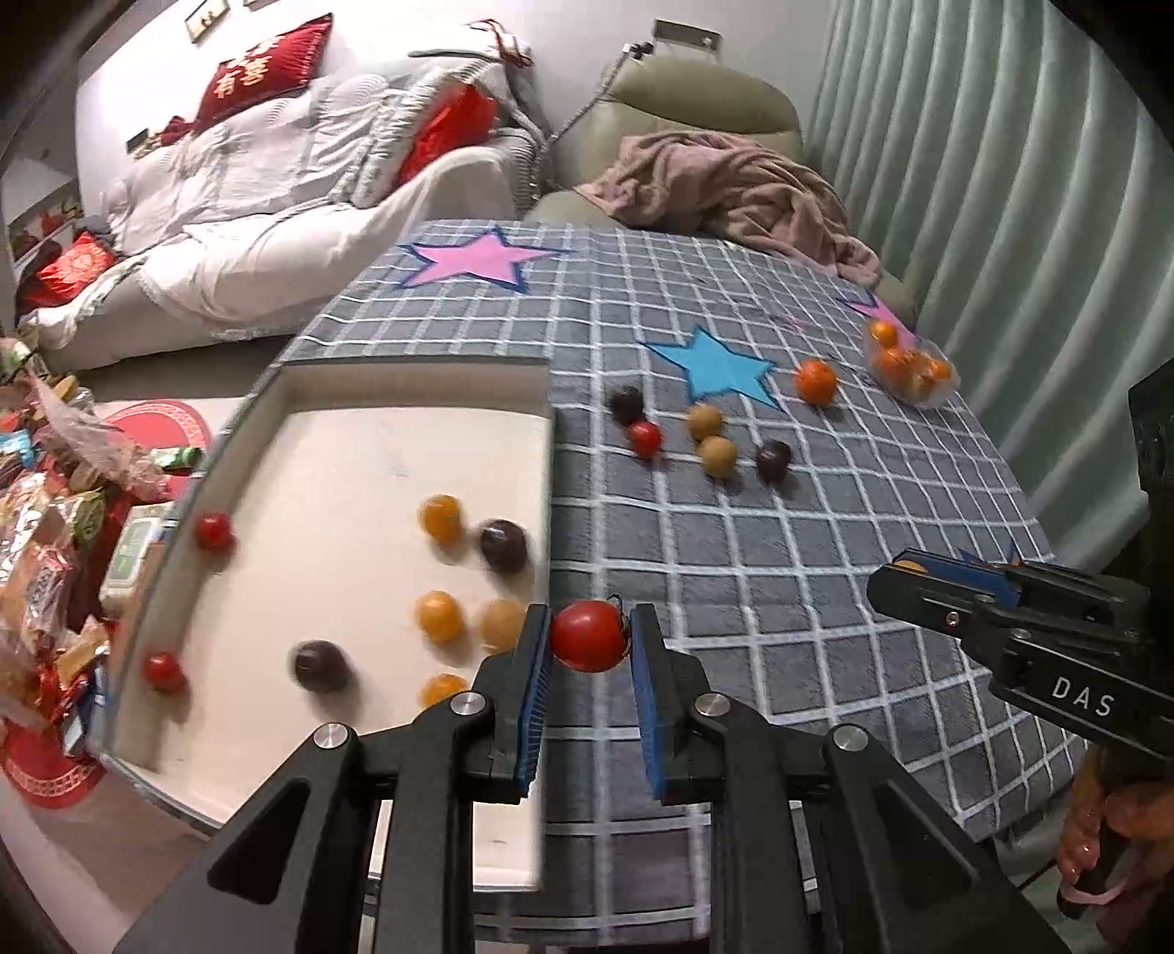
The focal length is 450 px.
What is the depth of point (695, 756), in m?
0.070
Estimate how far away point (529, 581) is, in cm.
21.9
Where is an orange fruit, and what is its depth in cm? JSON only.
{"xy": [817, 382], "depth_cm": 33.8}
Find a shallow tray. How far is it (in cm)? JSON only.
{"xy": [323, 468], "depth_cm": 25.0}
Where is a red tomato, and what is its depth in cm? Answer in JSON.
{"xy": [588, 641], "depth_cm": 11.1}
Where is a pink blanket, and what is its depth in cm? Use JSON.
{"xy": [715, 183], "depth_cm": 82.7}
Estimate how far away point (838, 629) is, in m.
0.220
